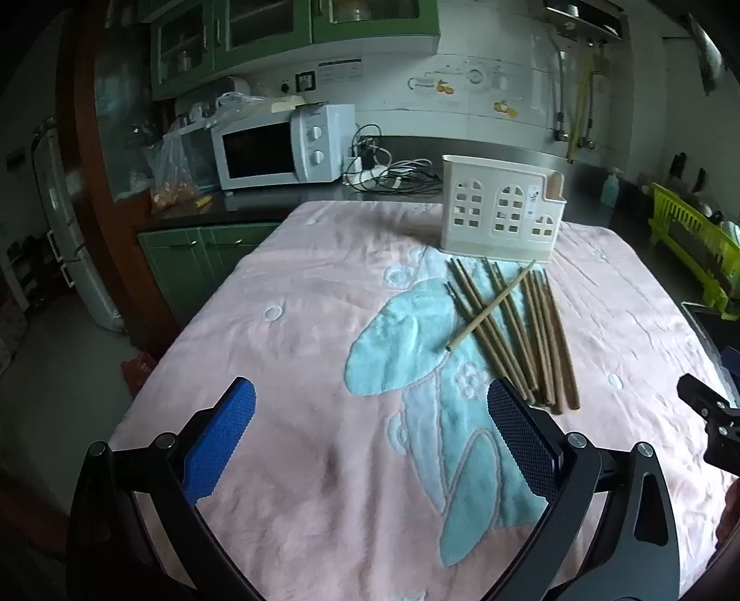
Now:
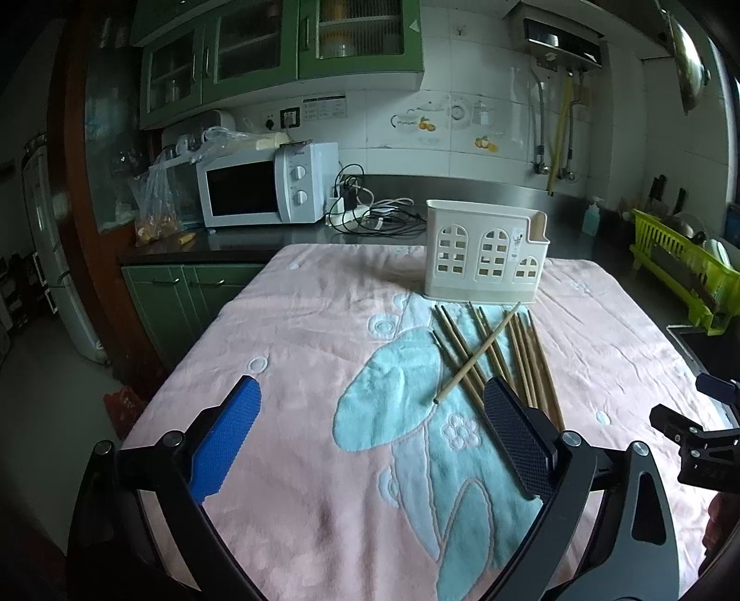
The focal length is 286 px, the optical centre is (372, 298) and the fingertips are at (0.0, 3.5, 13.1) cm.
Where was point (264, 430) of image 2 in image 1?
[276, 377]
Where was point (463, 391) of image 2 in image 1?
[476, 340]
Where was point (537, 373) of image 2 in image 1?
[550, 329]
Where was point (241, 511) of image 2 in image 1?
[250, 456]
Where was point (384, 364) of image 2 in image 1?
[398, 312]
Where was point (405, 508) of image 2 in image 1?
[413, 455]
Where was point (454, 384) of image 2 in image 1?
[467, 333]
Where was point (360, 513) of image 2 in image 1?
[367, 459]
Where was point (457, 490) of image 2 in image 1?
[466, 441]
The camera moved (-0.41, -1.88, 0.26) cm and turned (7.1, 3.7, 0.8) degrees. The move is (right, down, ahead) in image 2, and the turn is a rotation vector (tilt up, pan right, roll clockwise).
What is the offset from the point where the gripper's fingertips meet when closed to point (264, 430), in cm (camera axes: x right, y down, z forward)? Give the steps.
Same point in image 1: (276, 377)
Lens distortion: too large to triangulate
Depth by eye ≈ 23.4 cm
Right of the camera ≈ -10.1 cm
Down from the camera ≈ 12.3 cm
From the fingertips = (right, down, depth) − fingertips = (-10.1, 12.3, 23.4) − (0.0, 3.5, 13.1) = (-10.1, 8.8, 10.3) cm
Between the fingers? no
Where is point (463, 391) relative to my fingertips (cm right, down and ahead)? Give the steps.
Same point in image 1: (476, 340)
Lens distortion: too large to triangulate
Depth by eye ≈ 27.7 cm
Right of the camera ≈ 9.5 cm
Down from the camera ≈ 9.7 cm
From the fingertips = (right, down, depth) − fingertips = (9.5, 9.7, 27.7) − (0.0, 3.5, 13.1) = (9.5, 6.2, 14.6) cm
Between the fingers? no
